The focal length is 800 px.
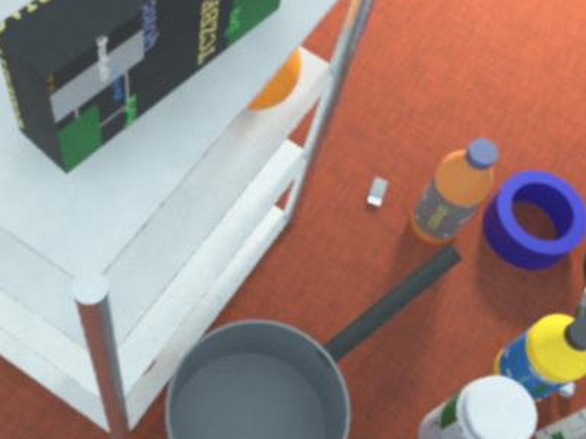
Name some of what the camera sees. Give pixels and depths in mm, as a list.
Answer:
- pot [271,402]: 827 mm
- jar [477,426]: 701 mm

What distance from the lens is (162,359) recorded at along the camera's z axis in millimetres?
828

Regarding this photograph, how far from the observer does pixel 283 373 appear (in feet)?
2.765

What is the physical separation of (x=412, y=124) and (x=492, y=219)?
0.164 m

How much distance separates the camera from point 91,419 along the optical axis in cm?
79.2

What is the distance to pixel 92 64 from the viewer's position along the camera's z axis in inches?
15.26

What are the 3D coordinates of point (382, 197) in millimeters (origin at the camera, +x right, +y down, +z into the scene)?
(106, -26, 953)

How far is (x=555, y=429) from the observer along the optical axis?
2.677 ft

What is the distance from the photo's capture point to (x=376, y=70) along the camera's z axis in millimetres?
1045

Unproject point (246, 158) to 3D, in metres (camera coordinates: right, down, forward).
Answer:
(-0.037, -0.047, 0.628)

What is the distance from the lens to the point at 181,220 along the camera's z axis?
0.596 m

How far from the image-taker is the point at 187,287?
720 millimetres
